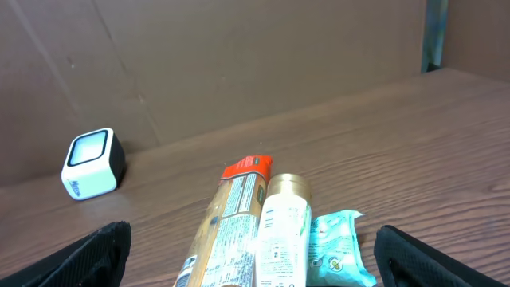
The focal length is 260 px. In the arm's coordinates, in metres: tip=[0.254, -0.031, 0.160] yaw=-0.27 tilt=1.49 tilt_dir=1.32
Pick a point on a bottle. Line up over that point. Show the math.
Bottle: pixel (285, 218)
Where the gripper would land: below the image
Offset right in the image ≈ 0.006 m
Offset up in the image ≈ 0.105 m
Image right, in the arm's axes = (cos(yaw), sin(yaw)) = (cos(-0.27), sin(-0.27)) = (0.964, -0.267)
Image up, in the arm's axes = (-sin(yaw), cos(yaw)) = (0.267, 0.964)
Move = offset right * image right + offset up * image up = 0.006 * (0.964, -0.267) + 0.105 * (0.267, 0.964) = (0.034, 0.100) m
Target = tip + move = (0.254, -0.031) + (0.034, 0.100) = (0.288, 0.069) m
Length of the move = sqrt(0.034^2 + 0.100^2) = 0.106 m
Lined up before the move (within 0.02 m)? 0.106 >= 0.02, so no
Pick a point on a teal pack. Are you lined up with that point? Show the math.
Teal pack: pixel (337, 269)
Where the gripper would land: below the image
Offset right in the image ≈ 0.042 m
Offset up in the image ≈ 0.079 m
Image right, in the arm's axes = (cos(yaw), sin(yaw)) = (cos(-0.27), sin(-0.27)) = (0.964, -0.267)
Image up, in the arm's axes = (-sin(yaw), cos(yaw)) = (0.267, 0.964)
Move = offset right * image right + offset up * image up = 0.042 * (0.964, -0.267) + 0.079 * (0.267, 0.964) = (0.062, 0.065) m
Target = tip + move = (0.254, -0.031) + (0.062, 0.065) = (0.316, 0.034) m
Length of the move = sqrt(0.062^2 + 0.065^2) = 0.090 m
Lined up (within 0.02 m)? 0.090 >= 0.02, so no
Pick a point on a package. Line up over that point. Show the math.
Package: pixel (220, 258)
Where the gripper would land: below the image
Offset right in the image ≈ -0.057 m
Offset up in the image ≈ 0.083 m
Image right, in the arm's axes = (cos(yaw), sin(yaw)) = (cos(-0.27), sin(-0.27)) = (0.964, -0.267)
Image up, in the arm's axes = (-sin(yaw), cos(yaw)) = (0.267, 0.964)
Move = offset right * image right + offset up * image up = -0.057 * (0.964, -0.267) + 0.083 * (0.267, 0.964) = (-0.033, 0.095) m
Target = tip + move = (0.254, -0.031) + (-0.033, 0.095) = (0.221, 0.064) m
Length of the move = sqrt((-0.033)^2 + 0.095^2) = 0.101 m
Lined up before the move (within 0.02 m)? 0.101 >= 0.02, so no
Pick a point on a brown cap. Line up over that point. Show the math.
Brown cap: pixel (288, 183)
Where the gripper would land: below the image
Offset right in the image ≈ 0.014 m
Offset up in the image ≈ 0.143 m
Image right, in the arm's axes = (cos(yaw), sin(yaw)) = (cos(-0.27), sin(-0.27)) = (0.964, -0.267)
Image up, in the arm's axes = (-sin(yaw), cos(yaw)) = (0.267, 0.964)
Move = offset right * image right + offset up * image up = 0.014 * (0.964, -0.267) + 0.143 * (0.267, 0.964) = (0.052, 0.134) m
Target = tip + move = (0.254, -0.031) + (0.052, 0.134) = (0.306, 0.103) m
Length of the move = sqrt(0.052^2 + 0.134^2) = 0.144 m
Lined up before the move (within 0.02 m)? 0.144 >= 0.02, so no
